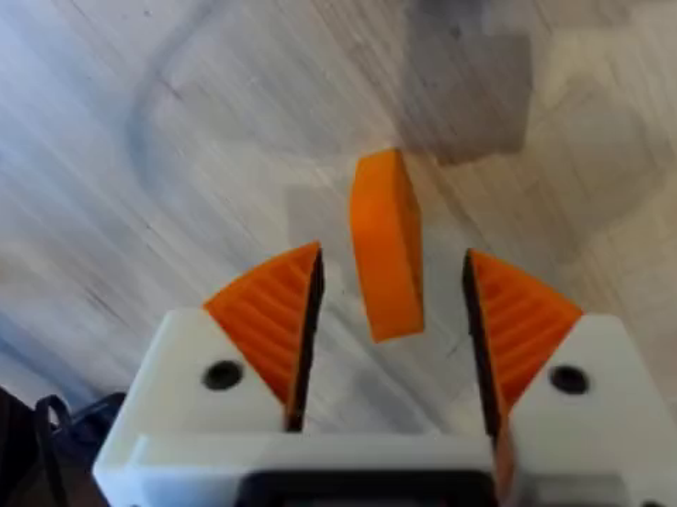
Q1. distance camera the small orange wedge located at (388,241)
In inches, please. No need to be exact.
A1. 7

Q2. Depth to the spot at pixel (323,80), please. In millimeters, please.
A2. 227

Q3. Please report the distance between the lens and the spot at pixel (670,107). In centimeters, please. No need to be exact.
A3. 21

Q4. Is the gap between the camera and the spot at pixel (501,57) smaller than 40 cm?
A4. yes

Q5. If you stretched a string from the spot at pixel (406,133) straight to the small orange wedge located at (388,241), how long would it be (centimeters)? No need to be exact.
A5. 7

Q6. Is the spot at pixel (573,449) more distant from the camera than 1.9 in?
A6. yes

